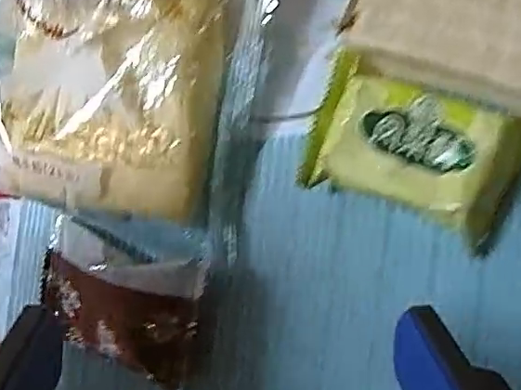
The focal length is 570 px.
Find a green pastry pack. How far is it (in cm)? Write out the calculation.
Location: (439, 154)
Opposite edges: (398, 202), (438, 91)
Apparent size = √((438 - 398)² + (202 - 91)²) = 118 px
Actual size ≈ 3.8 cm
Distance = focal length · actual size / apparent size = 570 · 3.8 / 118 = 18.4 cm
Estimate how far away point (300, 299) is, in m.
0.20
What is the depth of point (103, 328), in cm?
22.1
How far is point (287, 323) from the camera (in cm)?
20.0
